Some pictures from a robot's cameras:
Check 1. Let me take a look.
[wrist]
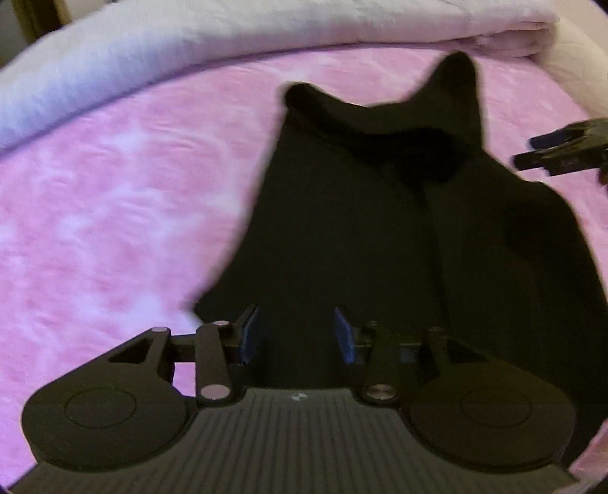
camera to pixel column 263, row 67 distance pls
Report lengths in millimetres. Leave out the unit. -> 415
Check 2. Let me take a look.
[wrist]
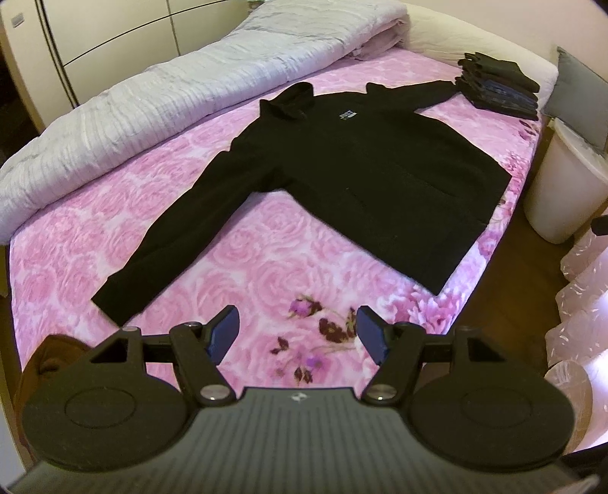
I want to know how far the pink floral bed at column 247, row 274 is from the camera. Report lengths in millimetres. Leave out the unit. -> 485
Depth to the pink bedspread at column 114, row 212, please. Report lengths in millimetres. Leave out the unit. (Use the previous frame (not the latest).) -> 279
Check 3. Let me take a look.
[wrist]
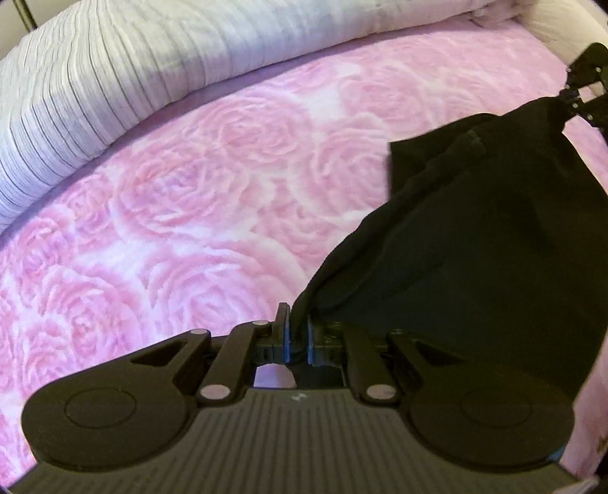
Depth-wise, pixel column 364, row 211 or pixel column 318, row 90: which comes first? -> pixel column 364, row 211
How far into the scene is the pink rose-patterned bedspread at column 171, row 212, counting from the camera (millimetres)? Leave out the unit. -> 229
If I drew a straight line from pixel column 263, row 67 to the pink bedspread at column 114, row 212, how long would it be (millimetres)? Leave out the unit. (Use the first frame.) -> 341
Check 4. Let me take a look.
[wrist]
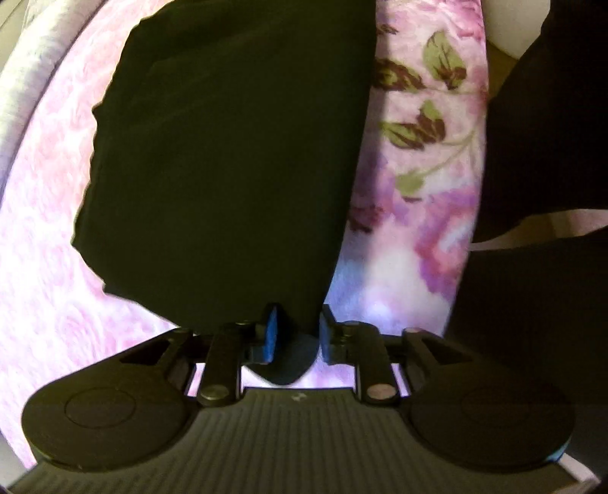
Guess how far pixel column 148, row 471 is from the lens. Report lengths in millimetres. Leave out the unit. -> 34
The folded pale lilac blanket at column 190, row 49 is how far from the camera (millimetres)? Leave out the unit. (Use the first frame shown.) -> 354
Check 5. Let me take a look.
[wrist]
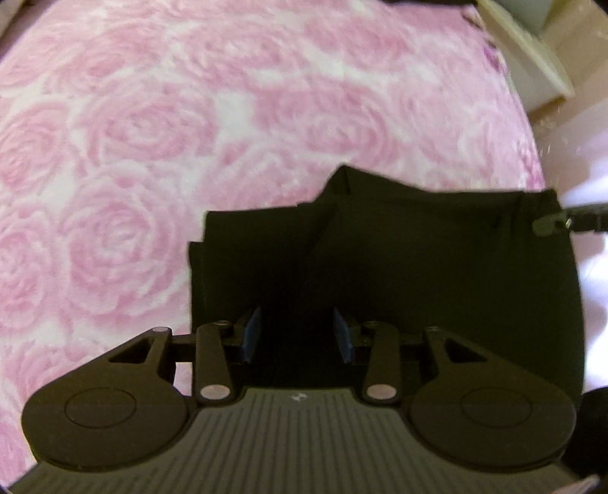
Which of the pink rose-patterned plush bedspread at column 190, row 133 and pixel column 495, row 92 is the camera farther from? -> pixel column 495, row 92
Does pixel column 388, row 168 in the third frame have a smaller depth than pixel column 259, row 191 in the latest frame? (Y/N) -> N
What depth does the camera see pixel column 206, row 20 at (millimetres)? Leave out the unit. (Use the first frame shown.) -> 343
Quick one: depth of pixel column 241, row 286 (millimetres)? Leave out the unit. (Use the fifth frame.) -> 148
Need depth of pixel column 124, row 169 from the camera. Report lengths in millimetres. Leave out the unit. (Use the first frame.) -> 309
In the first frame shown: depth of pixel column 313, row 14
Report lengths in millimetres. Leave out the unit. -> 386
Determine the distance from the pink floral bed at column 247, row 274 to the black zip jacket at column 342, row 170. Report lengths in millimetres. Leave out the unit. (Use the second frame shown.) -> 301
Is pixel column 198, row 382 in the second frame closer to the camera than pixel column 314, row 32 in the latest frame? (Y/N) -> Y
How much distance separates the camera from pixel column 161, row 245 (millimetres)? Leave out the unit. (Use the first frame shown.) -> 264
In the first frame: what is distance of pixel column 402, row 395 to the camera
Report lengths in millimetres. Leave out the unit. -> 62
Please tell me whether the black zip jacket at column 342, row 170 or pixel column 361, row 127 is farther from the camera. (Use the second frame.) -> pixel column 361, row 127
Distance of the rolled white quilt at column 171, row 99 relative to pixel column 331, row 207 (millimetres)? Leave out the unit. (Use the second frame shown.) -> 588
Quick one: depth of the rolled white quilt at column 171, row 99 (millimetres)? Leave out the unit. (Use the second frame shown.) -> 683
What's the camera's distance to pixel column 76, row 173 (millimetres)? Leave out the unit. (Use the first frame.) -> 309
